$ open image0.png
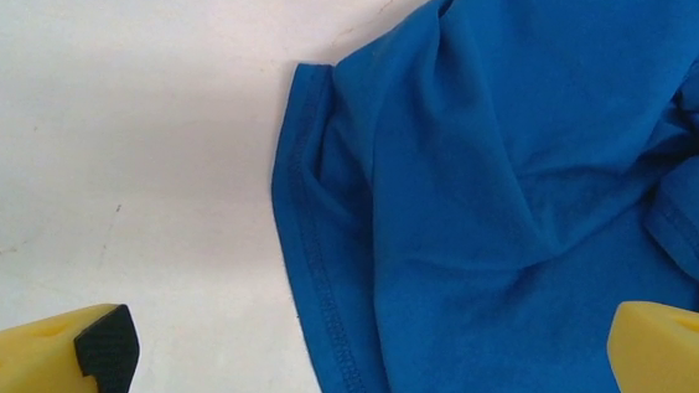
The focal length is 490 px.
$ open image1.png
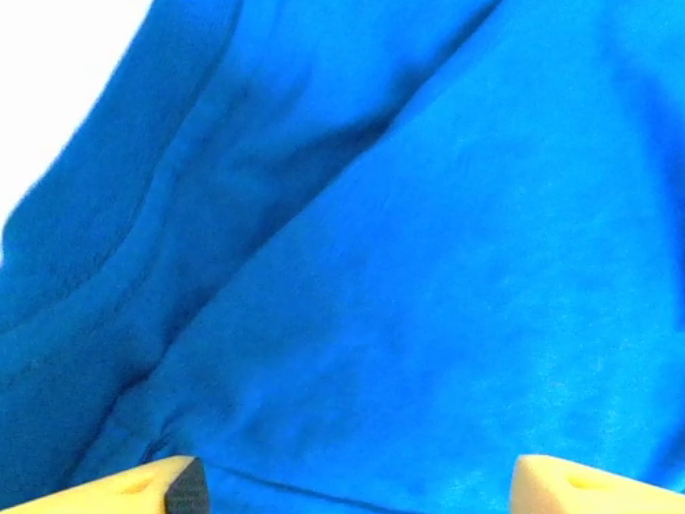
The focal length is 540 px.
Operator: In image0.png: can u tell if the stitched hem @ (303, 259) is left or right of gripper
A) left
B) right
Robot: A
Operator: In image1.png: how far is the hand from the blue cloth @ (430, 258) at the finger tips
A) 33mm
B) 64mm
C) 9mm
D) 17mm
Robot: B
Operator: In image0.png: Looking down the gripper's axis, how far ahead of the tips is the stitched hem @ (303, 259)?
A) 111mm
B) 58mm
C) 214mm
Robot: A
